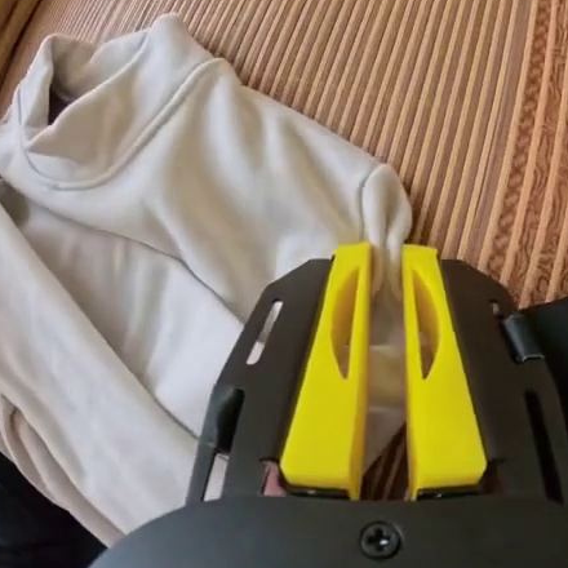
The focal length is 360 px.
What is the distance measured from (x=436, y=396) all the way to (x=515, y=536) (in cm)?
3.4

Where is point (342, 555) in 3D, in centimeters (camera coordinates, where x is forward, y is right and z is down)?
(4.5, 0.6, 3.9)

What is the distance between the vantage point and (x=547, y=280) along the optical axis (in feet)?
0.401

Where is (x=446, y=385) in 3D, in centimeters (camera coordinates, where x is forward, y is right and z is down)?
(7.1, 3.4, 2.2)

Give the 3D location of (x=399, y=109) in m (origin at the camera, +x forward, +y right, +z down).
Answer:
(0.142, 0.048, -0.077)

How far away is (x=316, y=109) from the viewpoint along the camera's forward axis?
0.517 feet

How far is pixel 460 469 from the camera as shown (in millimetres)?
56

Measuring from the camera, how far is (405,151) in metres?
0.143

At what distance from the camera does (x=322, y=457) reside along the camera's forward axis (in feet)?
0.213

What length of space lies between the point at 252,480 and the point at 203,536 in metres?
0.015

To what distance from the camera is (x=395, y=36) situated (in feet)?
0.465

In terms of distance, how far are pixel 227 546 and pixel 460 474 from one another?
4.2 cm

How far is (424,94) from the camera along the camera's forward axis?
0.456ft

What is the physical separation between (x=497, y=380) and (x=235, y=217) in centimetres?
11.9

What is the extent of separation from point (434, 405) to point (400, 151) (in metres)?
0.114

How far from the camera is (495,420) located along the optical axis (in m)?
0.061

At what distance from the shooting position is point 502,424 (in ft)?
0.196
